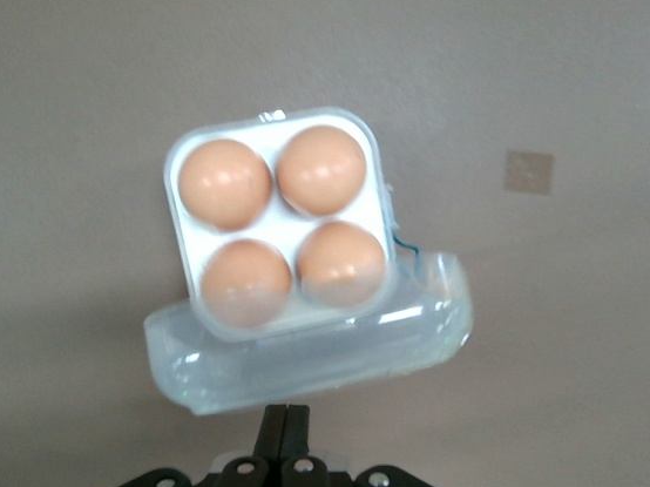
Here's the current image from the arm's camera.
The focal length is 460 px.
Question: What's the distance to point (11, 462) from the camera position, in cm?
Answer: approximately 23.8cm

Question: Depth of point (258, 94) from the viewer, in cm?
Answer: approximately 24.3cm

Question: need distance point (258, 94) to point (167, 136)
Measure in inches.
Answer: approximately 2.1in

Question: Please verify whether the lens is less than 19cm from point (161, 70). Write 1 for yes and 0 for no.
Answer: 0

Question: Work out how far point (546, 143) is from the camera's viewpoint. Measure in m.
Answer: approximately 0.268m

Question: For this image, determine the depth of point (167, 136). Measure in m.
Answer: approximately 0.239m

